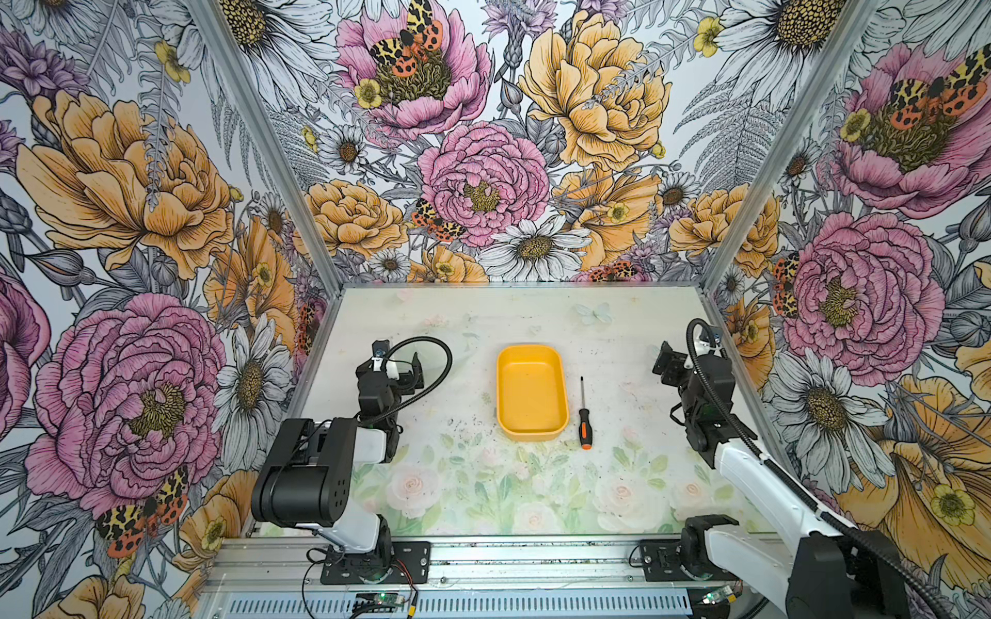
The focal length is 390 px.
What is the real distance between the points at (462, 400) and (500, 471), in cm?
20.2
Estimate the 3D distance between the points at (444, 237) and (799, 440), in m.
1.03
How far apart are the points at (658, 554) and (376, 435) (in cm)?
58.3
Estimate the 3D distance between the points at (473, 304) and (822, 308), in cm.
86.0
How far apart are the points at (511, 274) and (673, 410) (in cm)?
66.6
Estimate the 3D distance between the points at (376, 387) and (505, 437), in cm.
34.2
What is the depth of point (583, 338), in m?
1.13
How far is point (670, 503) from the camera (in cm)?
82.9
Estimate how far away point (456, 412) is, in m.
0.96
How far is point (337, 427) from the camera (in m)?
0.51
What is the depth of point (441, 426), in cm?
94.3
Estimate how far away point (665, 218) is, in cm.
109.8
